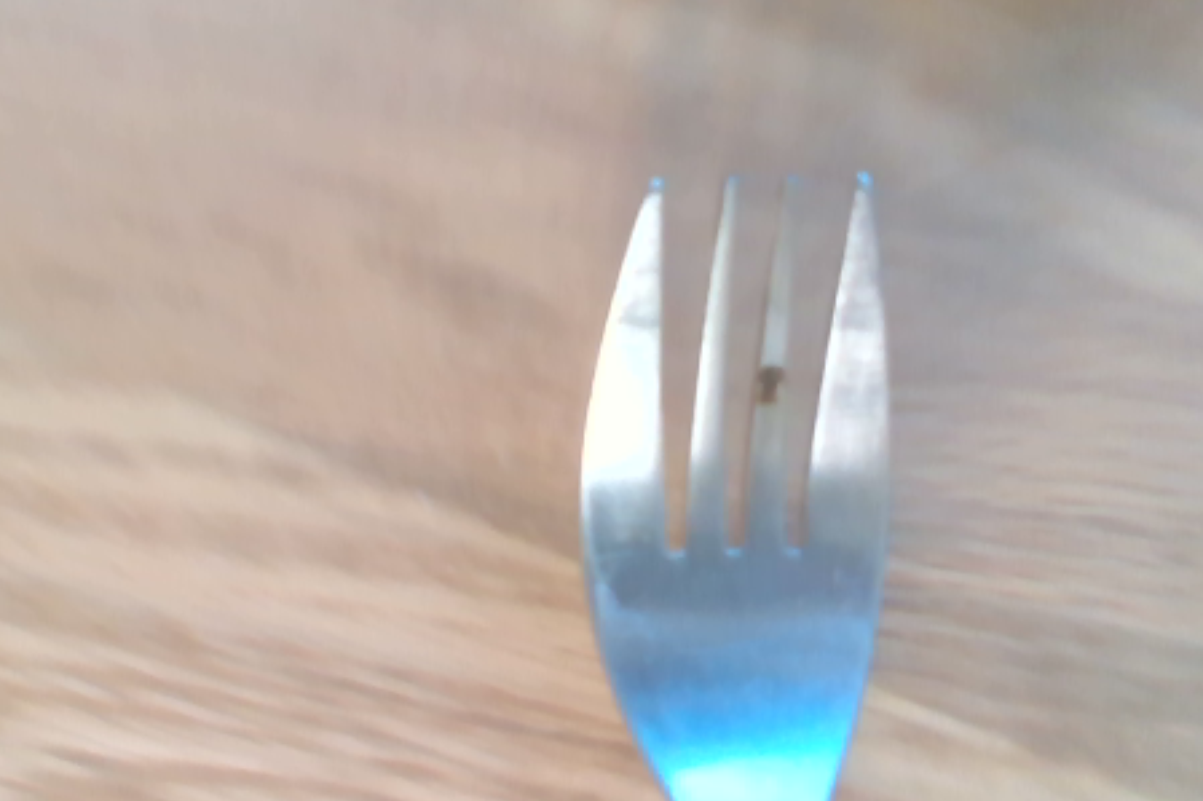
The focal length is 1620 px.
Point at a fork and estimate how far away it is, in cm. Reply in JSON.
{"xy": [738, 649], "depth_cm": 15.9}
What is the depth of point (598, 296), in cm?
17.0
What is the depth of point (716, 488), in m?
0.167
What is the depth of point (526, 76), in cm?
17.0
